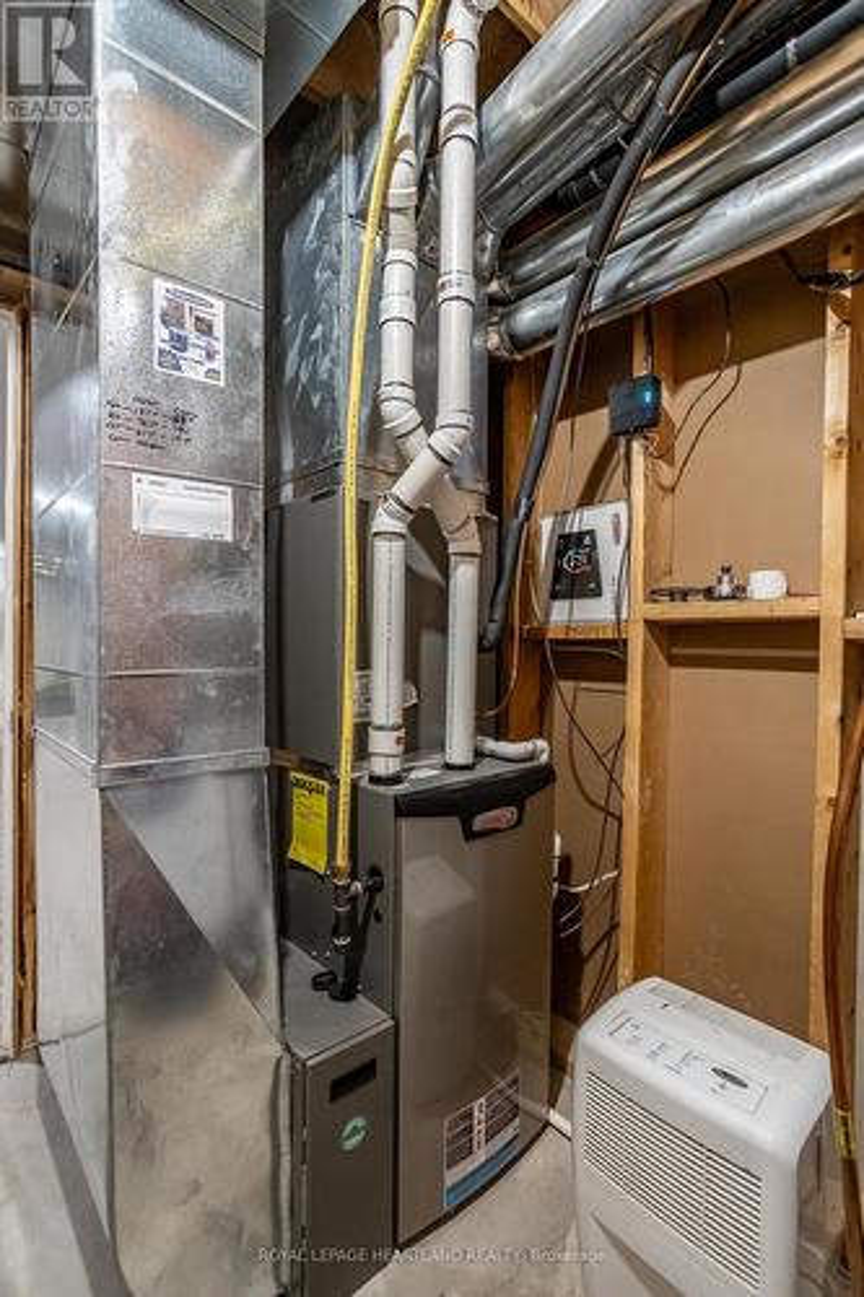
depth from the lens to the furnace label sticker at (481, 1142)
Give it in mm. 1383 mm
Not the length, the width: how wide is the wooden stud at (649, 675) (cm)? 7.6 cm
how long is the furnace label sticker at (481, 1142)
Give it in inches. 10.9 in
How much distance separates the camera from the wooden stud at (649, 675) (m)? 1.551 m
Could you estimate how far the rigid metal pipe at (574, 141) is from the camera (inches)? 51.7 in
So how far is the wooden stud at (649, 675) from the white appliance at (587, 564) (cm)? 31.4 cm
